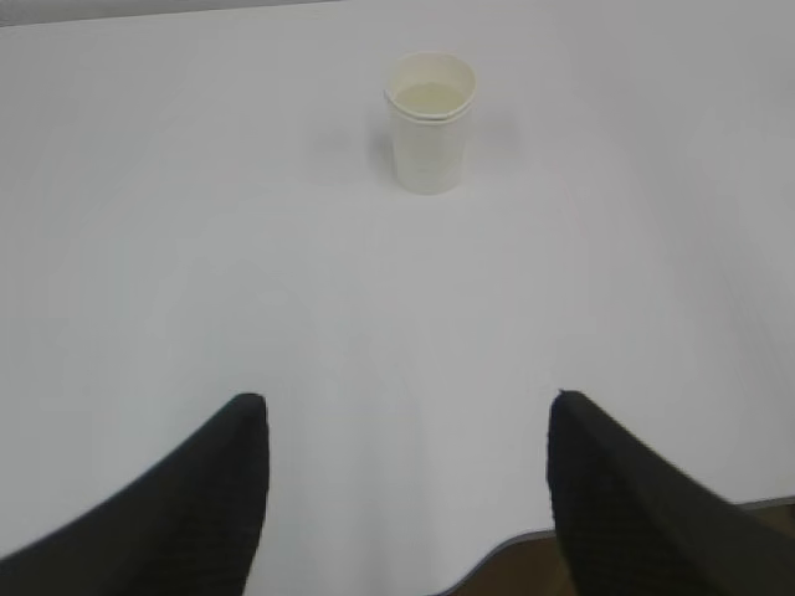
The longest visible dimension of the paper cup is 10.4cm.
The physical width of the paper cup comes out to 5.8cm.
Looking through the camera, the paper cup is about 47.4cm away.
